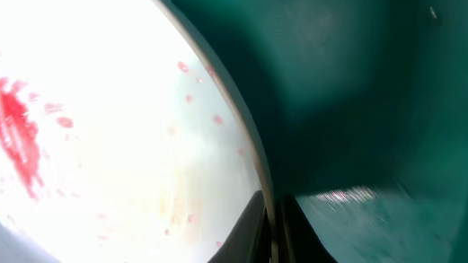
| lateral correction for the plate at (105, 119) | left |
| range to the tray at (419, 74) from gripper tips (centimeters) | 6.0 |
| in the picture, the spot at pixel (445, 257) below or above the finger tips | below |
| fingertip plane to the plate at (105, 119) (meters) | 0.030 |
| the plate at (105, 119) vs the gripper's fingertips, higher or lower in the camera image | higher |
